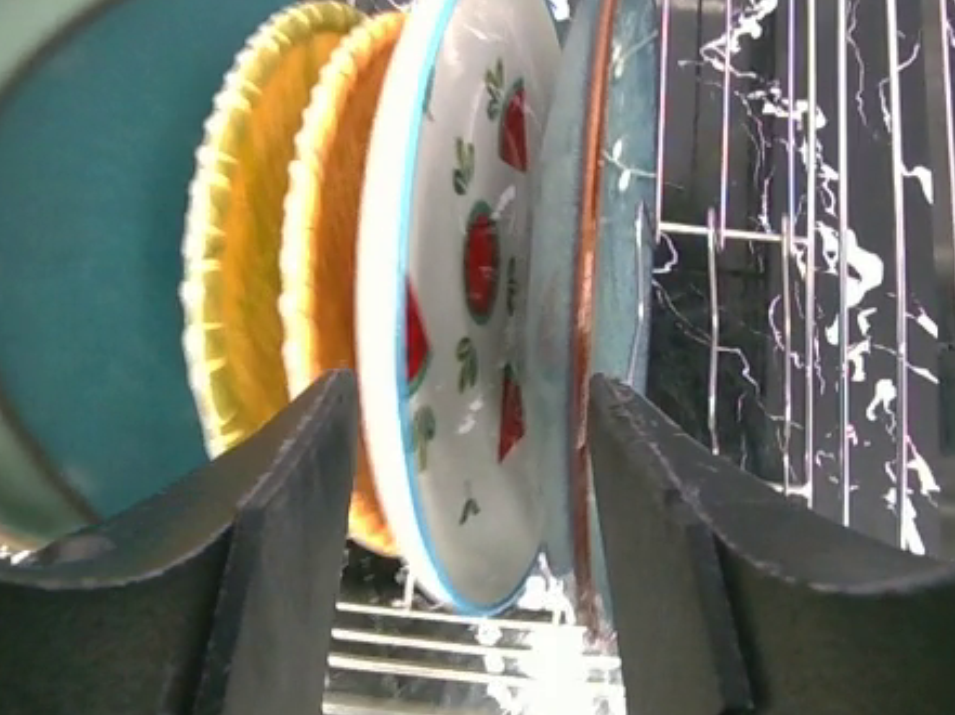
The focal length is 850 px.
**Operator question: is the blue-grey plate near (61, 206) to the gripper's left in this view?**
yes

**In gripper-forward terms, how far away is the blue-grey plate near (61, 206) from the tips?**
7 cm

